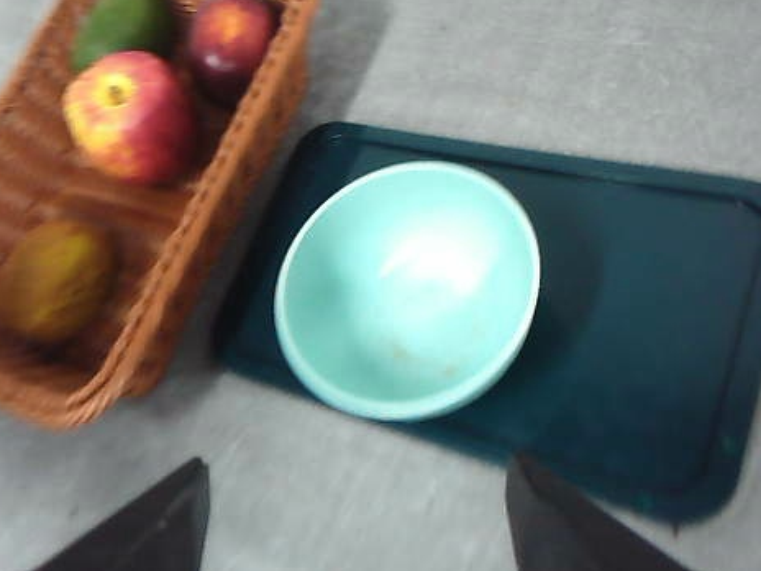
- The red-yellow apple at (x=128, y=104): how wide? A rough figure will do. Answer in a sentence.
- Width-wise, the red-yellow apple at (x=128, y=104) comes in at 7 cm.
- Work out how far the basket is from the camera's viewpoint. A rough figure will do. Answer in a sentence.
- The camera sees the basket at a depth of 47 cm.
